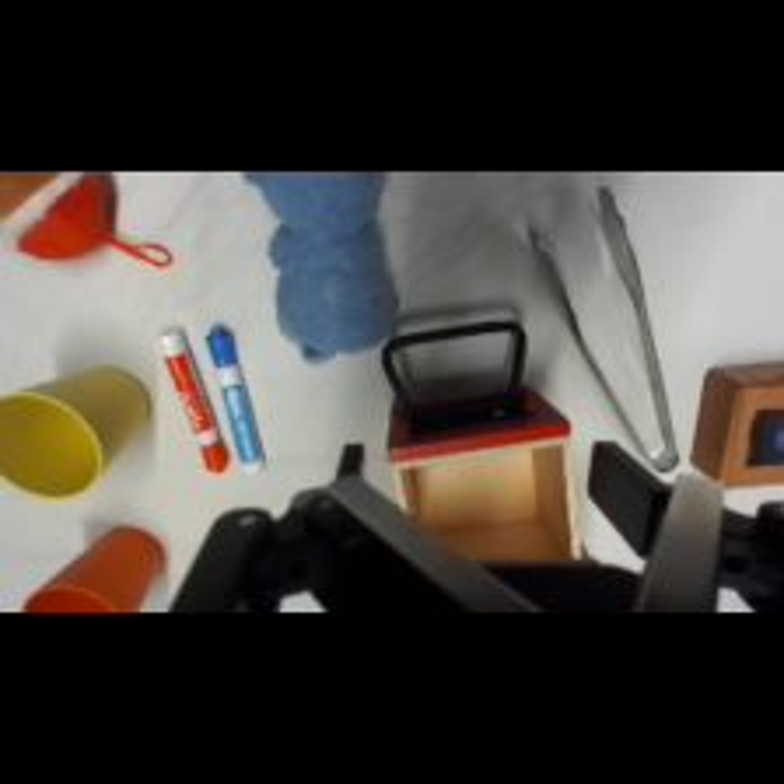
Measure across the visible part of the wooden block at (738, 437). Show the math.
True span ≈ 9.3 cm
Edges: (738, 369), (738, 484)
Apparent span = 484 - 369 = 115 px
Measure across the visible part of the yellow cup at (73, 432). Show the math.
True span ≈ 7.9 cm
Edges: (59, 383), (90, 487)
Apparent span = √((90 - 59)² + (487 - 383)²) = 109 px
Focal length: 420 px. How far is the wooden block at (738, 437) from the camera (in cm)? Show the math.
Depth = focal length · true span / apparent span = 420 · 9.3 / 115 = 34.0 cm
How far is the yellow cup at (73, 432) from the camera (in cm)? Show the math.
Depth = focal length · true span / apparent span = 420 · 7.9 / 109 = 30.4 cm
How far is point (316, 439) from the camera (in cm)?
36.6
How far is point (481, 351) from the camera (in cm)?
33.8
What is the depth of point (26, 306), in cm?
32.1
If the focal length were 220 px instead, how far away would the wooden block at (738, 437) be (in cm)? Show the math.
Depth = focal length · true span / apparent span = 220 · 9.3 / 115 = 17.8 cm
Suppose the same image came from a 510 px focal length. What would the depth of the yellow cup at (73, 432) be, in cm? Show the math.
Depth = focal length · true span / apparent span = 510 · 7.9 / 109 = 37.0 cm
